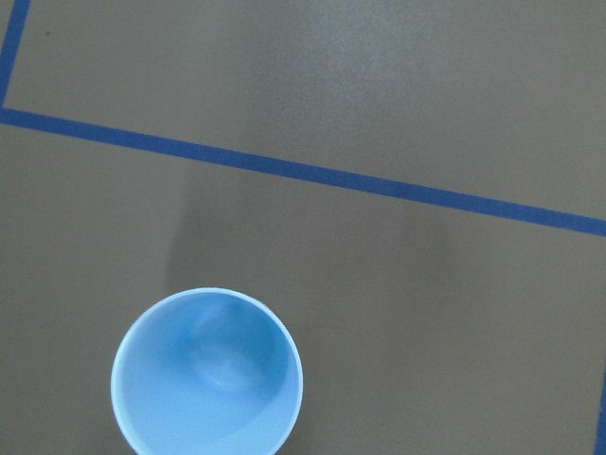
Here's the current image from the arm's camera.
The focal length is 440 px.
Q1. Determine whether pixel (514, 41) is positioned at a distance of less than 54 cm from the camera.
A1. yes

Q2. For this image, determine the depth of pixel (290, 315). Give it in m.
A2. 0.265 m

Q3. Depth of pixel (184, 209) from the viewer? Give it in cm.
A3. 26.6 cm

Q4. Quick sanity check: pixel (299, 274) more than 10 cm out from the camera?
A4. yes

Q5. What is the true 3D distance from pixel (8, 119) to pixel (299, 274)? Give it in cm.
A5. 20.1 cm

